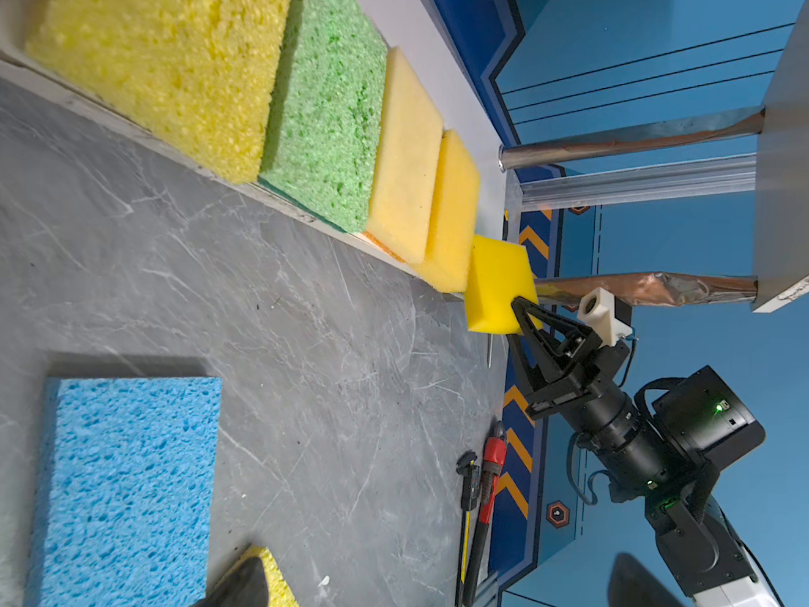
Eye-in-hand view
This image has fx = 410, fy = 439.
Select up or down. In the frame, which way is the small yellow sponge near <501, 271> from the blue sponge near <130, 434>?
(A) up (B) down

A

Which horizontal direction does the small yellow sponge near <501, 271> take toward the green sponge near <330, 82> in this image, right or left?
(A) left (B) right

A

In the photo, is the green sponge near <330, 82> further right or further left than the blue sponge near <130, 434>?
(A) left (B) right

B

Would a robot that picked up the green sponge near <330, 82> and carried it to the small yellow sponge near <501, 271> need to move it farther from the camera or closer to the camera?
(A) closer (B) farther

B

